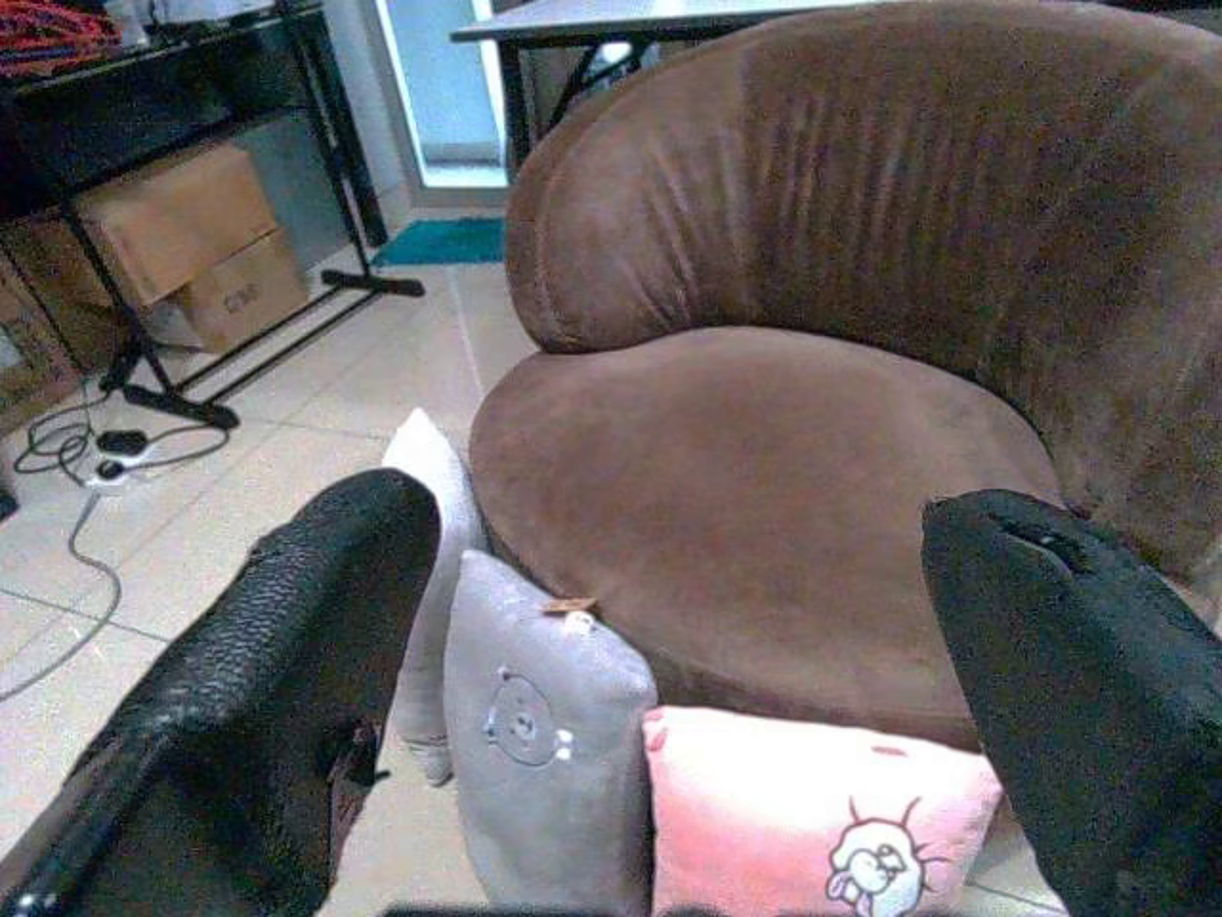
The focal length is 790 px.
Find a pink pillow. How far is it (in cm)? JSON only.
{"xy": [821, 843], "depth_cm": 57.5}
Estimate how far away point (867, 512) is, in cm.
70.6
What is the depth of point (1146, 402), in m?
0.61
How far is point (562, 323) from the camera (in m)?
1.01
